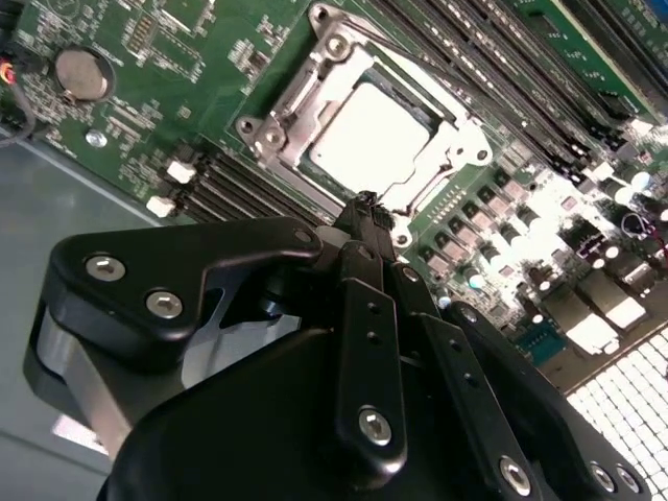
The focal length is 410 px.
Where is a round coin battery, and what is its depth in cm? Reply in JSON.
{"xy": [80, 70], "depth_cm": 16.8}
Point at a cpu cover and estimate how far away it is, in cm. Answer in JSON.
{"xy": [452, 146], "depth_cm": 18.4}
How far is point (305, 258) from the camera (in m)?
0.108
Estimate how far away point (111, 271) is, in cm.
7.3
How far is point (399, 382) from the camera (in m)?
0.075
